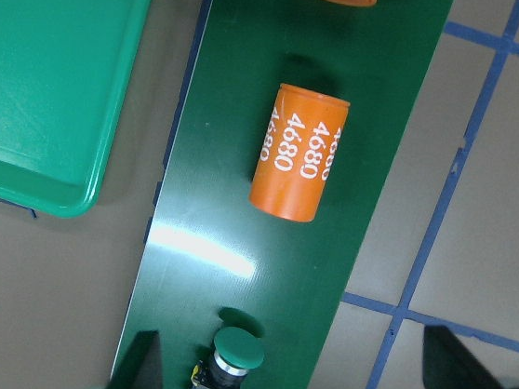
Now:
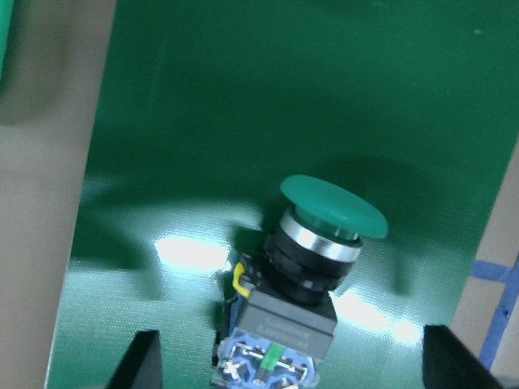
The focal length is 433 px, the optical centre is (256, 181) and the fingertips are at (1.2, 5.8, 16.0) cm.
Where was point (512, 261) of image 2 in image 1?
[396, 302]
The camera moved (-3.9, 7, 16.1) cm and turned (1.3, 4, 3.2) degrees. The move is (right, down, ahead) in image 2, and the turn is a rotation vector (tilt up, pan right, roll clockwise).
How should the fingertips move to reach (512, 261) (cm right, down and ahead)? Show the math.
Match in image 1: (396, 302)
Lens distortion: small
With the camera's turn undone = (396, 302) rotated by (-1.3, -4, -3.2) degrees = (371, 303)
Disparity in x = 371 - 512 = -141 px
Pixels from centre = 371 - 256 = 115 px
Depth = (focal length · move right - pixels from centre · move ahead) / disparity = (433 · (-3.9) - 115 · 16.1) / (-141) = (-1688.7 - 1851.5) / (-141) = -3540.2 / (-141) = 25.1 cm
Right of the camera = (x - centre x) · depth / focal length = (512 - 256) · 25.1 / 433 = 14.8 cm
Down from the camera = (y - centre y) · depth / focal length = (261 - 181) · 25.1 / 433 = 4.6 cm
From the fingertips = (right, down, depth) - fingertips = (14.8, 4.6, 25.1) - (1.2, 5.8, 16.0) = (13.6, -1.2, 9.1) cm
Would the fingertips close on that exact spot? no
